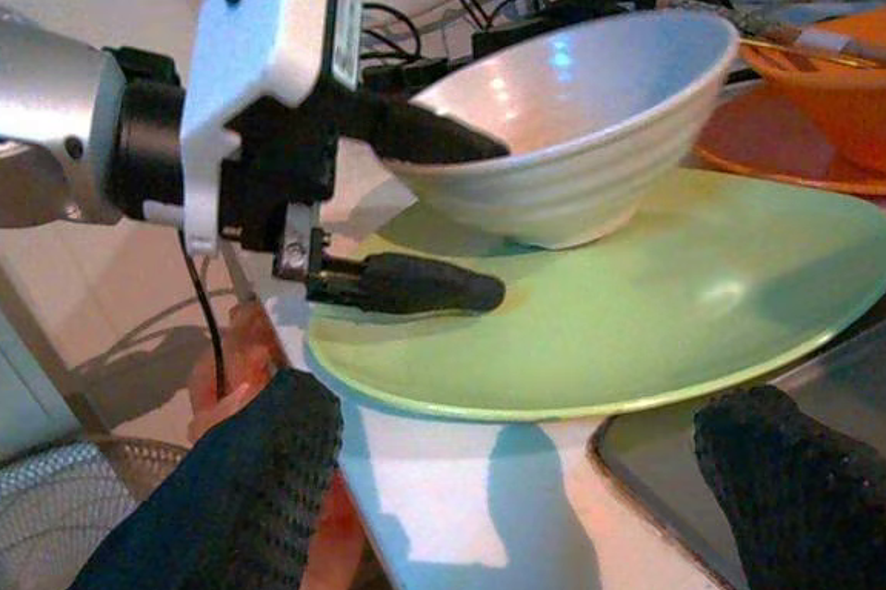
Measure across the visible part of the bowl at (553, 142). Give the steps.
Actual size: about 11.9 cm
Edges: (420, 196), (725, 74)
Apparent size = sqrt((725 - 420)^2 + (196 - 74)^2) = 328 px
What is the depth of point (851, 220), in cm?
24.3
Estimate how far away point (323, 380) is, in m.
0.234
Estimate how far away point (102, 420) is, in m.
0.742
